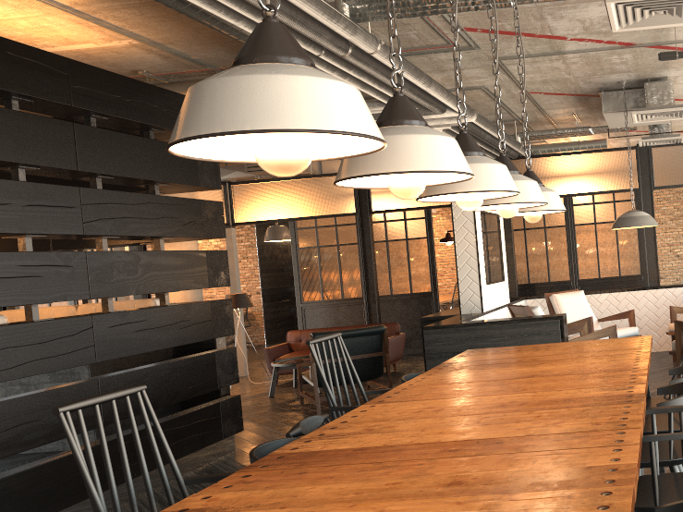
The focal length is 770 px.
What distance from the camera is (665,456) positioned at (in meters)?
2.89

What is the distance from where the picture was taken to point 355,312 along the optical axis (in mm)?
12515

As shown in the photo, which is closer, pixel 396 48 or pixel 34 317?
pixel 34 317

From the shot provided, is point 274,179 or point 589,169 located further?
point 274,179

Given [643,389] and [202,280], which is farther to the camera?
[202,280]

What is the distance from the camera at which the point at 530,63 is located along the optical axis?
6923 mm

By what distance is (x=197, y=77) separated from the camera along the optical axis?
24.5 feet

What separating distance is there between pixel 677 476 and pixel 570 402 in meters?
0.50

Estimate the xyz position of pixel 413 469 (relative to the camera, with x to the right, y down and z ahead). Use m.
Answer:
(0.18, 0.57, 2.10)

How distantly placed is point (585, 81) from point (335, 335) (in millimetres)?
4832

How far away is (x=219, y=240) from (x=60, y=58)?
1223 centimetres

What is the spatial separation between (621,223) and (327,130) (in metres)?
6.73

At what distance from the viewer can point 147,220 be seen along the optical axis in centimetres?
600

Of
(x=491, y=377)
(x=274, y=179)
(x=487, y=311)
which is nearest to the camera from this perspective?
(x=491, y=377)

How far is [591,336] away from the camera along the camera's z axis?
6.72m

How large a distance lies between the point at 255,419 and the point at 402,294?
4508 mm

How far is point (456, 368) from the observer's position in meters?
4.02

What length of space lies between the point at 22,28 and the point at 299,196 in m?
5.76

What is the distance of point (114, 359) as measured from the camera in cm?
558

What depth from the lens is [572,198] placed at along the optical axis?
11164 millimetres

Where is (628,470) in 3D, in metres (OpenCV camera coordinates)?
(0.66, 0.52, 1.74)

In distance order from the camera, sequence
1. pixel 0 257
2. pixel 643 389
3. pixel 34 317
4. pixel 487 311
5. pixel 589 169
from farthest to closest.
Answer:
1. pixel 589 169
2. pixel 487 311
3. pixel 34 317
4. pixel 0 257
5. pixel 643 389

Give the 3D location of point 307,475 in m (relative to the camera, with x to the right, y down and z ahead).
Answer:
(-0.08, 0.59, 2.24)
